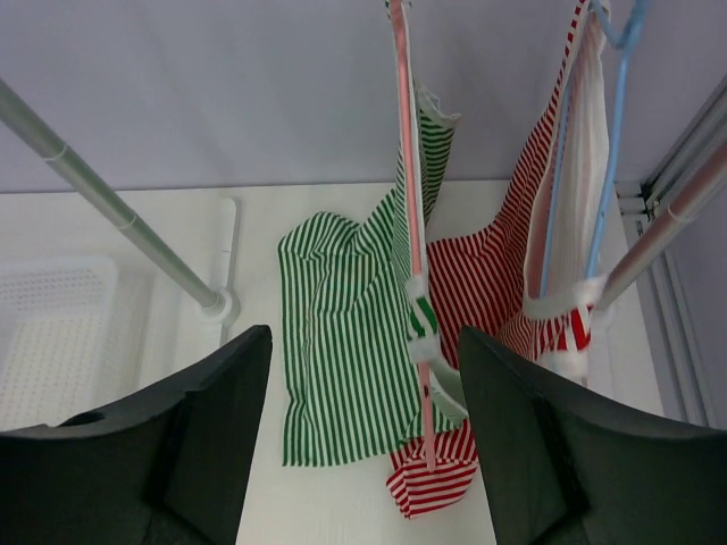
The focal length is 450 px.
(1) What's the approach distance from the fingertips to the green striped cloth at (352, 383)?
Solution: Around 18.6 centimeters forward.
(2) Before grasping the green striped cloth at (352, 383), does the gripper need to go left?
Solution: Yes
